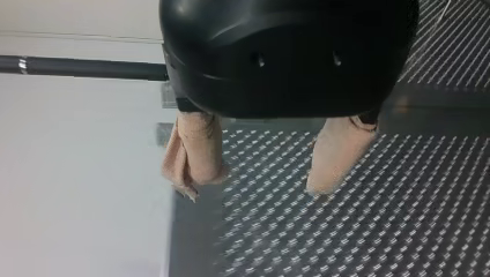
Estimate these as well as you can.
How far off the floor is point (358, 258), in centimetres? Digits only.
0.0
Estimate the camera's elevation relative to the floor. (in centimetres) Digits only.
35.8
